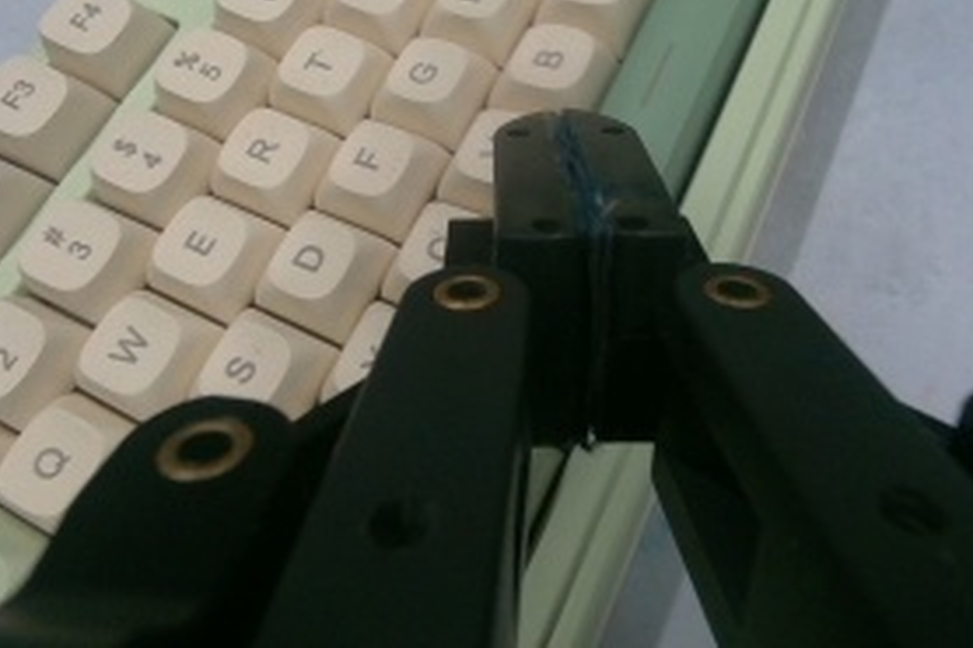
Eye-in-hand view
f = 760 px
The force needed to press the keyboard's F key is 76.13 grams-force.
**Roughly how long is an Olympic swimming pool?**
An Olympic swimming pool is 50 metres long.

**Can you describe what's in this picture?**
A black gripper with closed jaws is positioned over a keyboard with cream keys and a pale green case, resting on a light greyish surface.

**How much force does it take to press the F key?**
Pressing the F key takes 76.13 grams-force.

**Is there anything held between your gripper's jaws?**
No, the jaws are closed together with no object visible between them.

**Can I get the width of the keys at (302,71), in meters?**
about 0.017 metres

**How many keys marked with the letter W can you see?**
Just one

